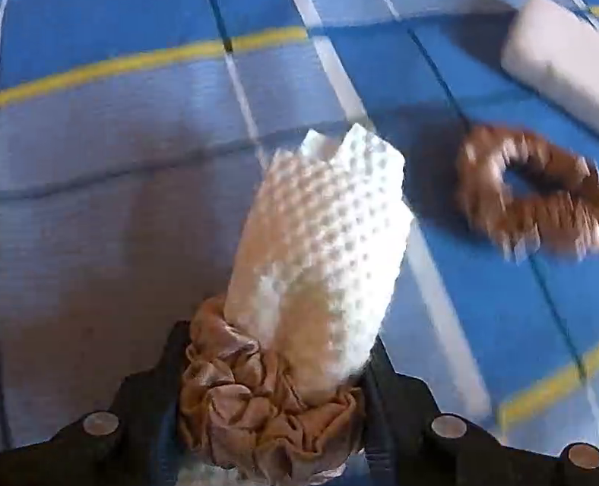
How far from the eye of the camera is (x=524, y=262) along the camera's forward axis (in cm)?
15.0

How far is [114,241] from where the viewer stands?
0.135 meters

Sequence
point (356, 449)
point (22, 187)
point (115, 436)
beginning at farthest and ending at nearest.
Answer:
point (22, 187) > point (356, 449) > point (115, 436)

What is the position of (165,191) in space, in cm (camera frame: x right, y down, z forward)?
(-4.2, -1.6, 14.4)

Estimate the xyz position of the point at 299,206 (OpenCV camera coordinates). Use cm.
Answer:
(0.0, -0.8, 10.9)

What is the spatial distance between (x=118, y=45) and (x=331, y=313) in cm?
13.8

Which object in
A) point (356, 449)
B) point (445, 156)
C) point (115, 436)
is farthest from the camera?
point (445, 156)

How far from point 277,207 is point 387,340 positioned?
0.178 feet

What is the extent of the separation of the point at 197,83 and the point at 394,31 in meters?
0.088

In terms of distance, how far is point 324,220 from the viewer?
0.107 m

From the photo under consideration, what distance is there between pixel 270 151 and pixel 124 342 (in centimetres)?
7.7

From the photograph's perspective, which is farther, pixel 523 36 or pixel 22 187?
pixel 523 36

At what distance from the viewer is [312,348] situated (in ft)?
0.322

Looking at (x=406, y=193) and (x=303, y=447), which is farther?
(x=406, y=193)

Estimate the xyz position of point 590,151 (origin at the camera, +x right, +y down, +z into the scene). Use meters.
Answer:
(0.128, -0.038, 0.174)

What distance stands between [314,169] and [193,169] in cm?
5.3

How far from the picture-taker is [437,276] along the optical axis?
0.145m

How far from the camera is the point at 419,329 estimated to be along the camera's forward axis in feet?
0.450

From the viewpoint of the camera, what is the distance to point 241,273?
108 mm

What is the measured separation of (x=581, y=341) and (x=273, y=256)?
115 mm

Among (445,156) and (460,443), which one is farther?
(445,156)

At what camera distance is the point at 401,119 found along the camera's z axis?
166 millimetres

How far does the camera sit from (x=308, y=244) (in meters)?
0.105
